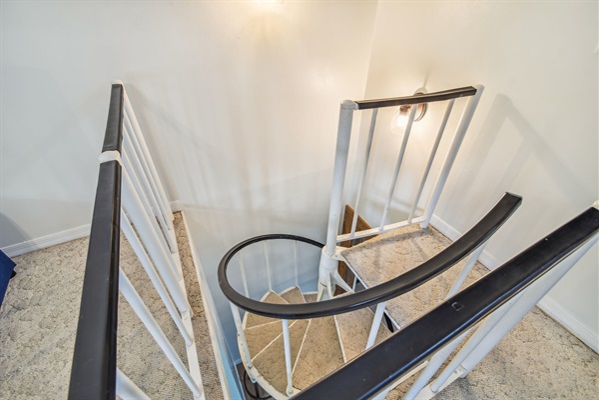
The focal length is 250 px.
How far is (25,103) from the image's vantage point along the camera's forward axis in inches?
51.4

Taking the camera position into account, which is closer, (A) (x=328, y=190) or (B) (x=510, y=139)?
(B) (x=510, y=139)

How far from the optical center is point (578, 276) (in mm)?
1229

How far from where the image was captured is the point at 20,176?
1.44 metres

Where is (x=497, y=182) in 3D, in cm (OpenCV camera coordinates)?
(118, -10, 148)

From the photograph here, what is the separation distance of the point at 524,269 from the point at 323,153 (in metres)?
1.93

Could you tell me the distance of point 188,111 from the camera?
1695mm

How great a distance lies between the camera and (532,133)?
1271 millimetres

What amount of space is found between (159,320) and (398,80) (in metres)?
2.17

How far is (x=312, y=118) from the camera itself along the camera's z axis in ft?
6.97

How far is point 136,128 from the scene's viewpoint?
1.37 metres

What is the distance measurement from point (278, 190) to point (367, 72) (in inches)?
50.7

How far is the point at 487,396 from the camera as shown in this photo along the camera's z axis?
1.07 m

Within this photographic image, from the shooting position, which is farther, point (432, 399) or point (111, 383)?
point (432, 399)

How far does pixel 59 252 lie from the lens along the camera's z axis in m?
1.59

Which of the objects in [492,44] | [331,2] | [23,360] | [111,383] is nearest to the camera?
[111,383]

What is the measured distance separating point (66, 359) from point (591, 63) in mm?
2513

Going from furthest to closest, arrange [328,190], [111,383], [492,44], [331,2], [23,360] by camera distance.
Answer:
[328,190] > [331,2] > [492,44] > [23,360] > [111,383]

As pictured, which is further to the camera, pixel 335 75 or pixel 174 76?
pixel 335 75

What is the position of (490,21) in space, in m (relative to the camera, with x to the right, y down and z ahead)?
(1.01, -0.94, 1.31)

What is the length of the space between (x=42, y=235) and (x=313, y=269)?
8.67 ft

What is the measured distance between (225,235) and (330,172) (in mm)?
1201

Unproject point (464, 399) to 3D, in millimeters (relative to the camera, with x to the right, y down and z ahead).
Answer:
(702, 847, 1055)
